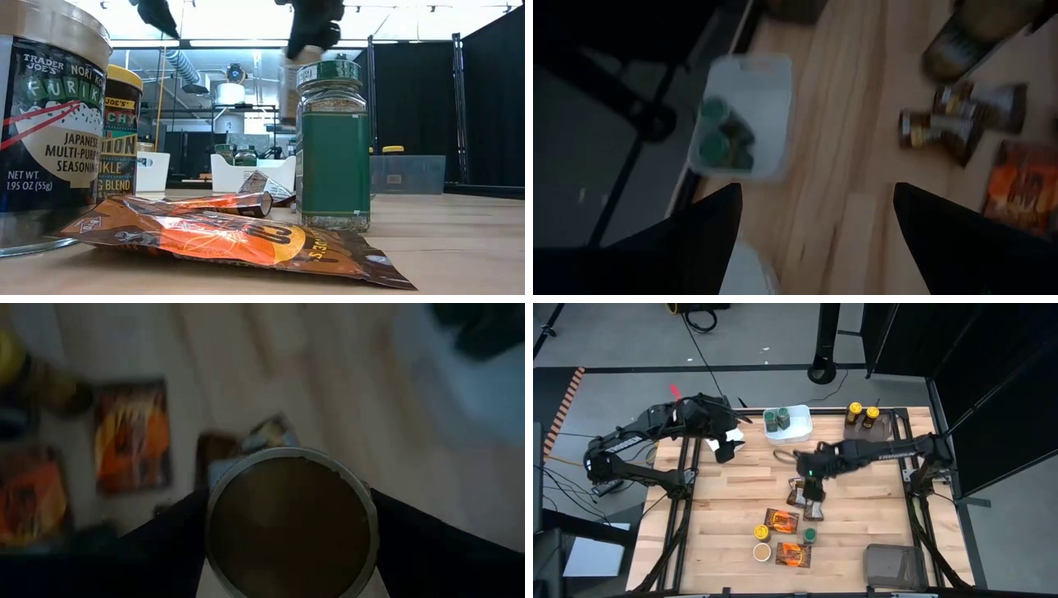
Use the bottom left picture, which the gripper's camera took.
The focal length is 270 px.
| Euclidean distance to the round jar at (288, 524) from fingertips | 2.0 cm. |
